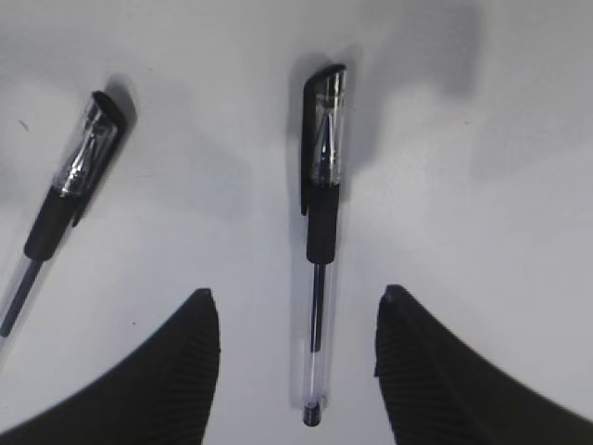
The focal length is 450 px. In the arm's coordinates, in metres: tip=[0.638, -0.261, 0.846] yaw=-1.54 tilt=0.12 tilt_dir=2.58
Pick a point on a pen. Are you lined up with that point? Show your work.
Pen: at (324, 92)
Spot straight below the gripper: (300, 211)
Gap right in the image ≈ 0.007 m
Gap up in the image ≈ 0.043 m
Image right, in the arm's axes = (cos(yaw), sin(yaw)) = (cos(-1.54), sin(-1.54)) = (0.031, -1.000)
Image up, in the arm's axes = (-sin(yaw), cos(yaw)) = (1.000, 0.031)
Move = gap right · image right + gap up · image up = 0.007 · (0.031, -1.000) + 0.043 · (1.000, 0.031) = (0.043, -0.006) m
New position = tip + move = (0.638, -0.261) + (0.043, -0.006) = (0.681, -0.267) m
Length of the move = √(0.043² + (-0.006)²) = 0.043 m
Lined up (within 0.02 m)? 0.043 ≥ 0.02, so no
